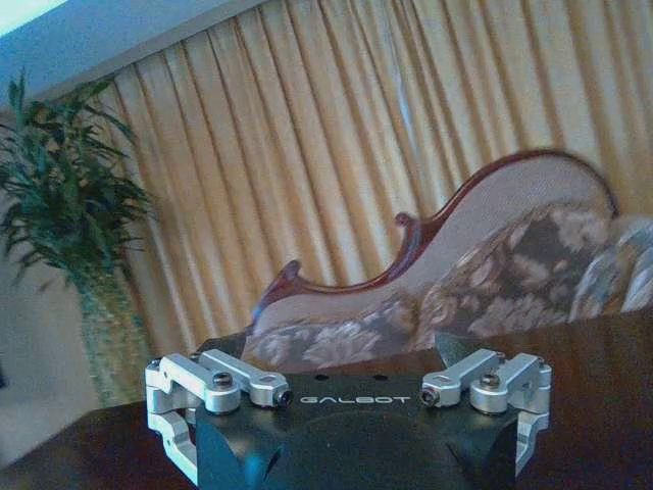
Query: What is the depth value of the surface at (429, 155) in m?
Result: 2.16
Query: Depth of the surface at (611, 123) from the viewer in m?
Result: 1.98
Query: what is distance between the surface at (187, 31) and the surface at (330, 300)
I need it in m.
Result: 1.77
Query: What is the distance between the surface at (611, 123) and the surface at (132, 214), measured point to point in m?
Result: 2.60
